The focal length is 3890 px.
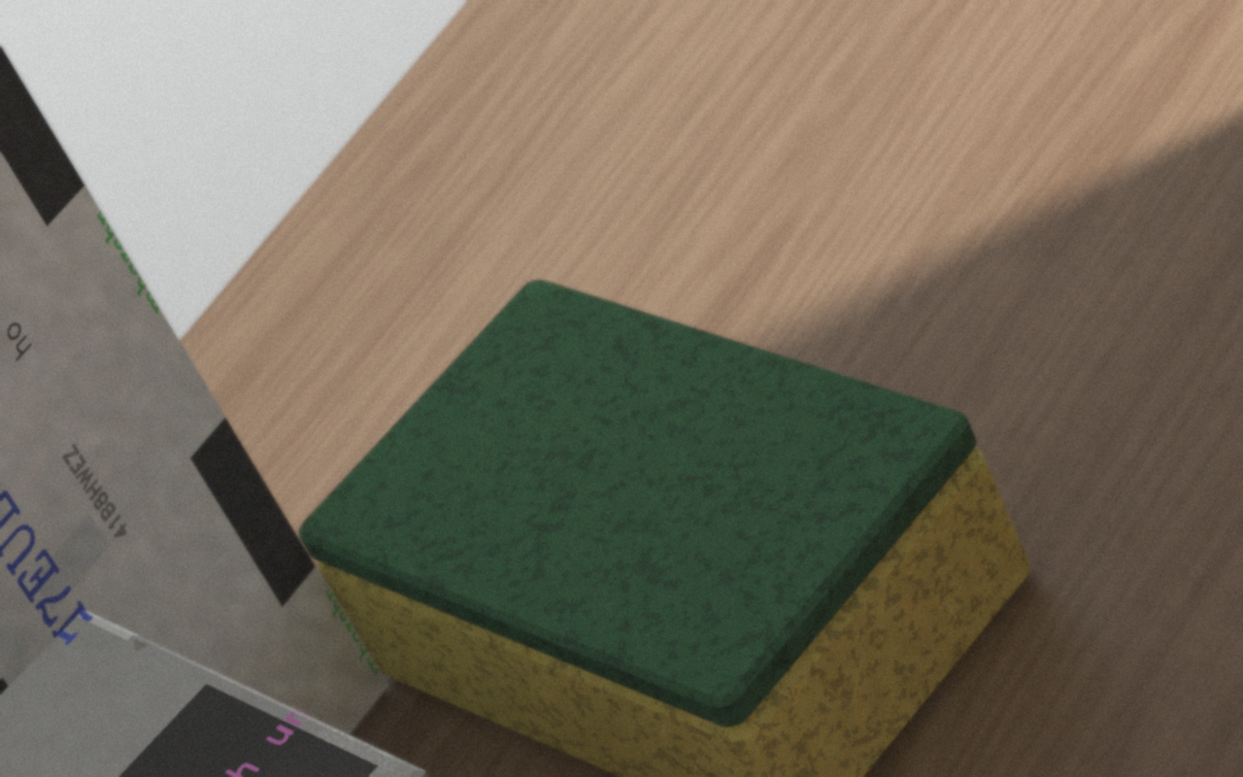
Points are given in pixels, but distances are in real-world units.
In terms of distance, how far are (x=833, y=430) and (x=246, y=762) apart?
105mm

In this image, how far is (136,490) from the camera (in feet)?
1.746

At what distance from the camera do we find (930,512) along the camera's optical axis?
527 millimetres

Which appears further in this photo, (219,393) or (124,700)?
(219,393)

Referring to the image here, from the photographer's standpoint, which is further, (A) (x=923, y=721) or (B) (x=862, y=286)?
(B) (x=862, y=286)

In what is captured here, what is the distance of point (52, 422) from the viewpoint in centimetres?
51.8

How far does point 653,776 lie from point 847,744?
0.030 meters

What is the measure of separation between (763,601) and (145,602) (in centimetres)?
8.7

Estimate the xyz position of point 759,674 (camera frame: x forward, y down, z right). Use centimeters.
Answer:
(50.8, 3.7, 1.8)

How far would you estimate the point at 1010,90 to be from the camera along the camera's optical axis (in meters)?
0.628

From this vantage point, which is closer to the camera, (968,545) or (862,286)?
(968,545)

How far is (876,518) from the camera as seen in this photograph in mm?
519

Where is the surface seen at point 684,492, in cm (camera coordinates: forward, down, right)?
(53.7, 1.4, 0.9)

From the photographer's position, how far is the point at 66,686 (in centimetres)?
49.6

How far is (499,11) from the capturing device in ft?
2.289

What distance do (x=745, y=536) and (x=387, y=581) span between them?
0.056 m

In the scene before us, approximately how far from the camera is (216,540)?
0.546 metres
